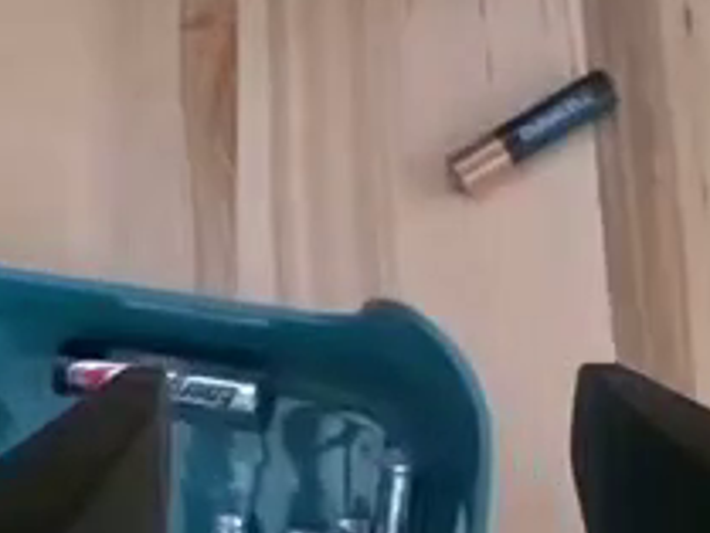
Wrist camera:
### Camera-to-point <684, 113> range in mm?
270

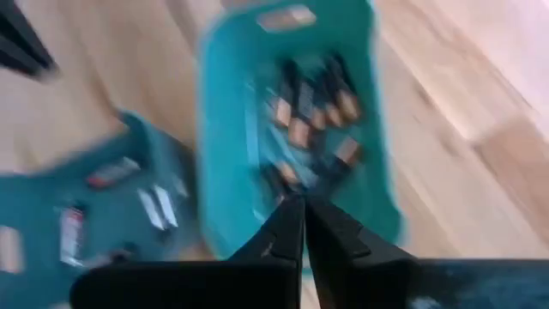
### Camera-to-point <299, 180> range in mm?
204

